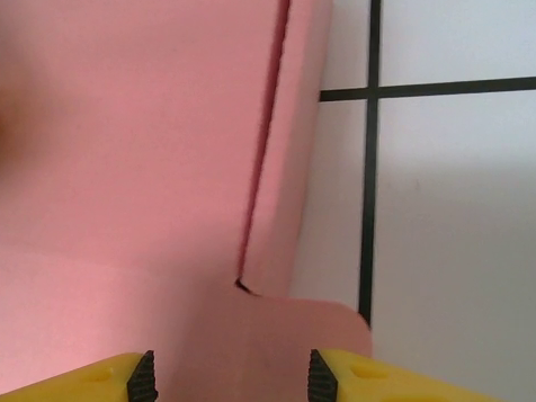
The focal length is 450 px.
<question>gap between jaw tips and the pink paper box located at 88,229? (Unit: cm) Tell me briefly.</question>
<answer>Measured from the fingertips, the pink paper box located at 88,229 is 5.0 centimeters away.</answer>
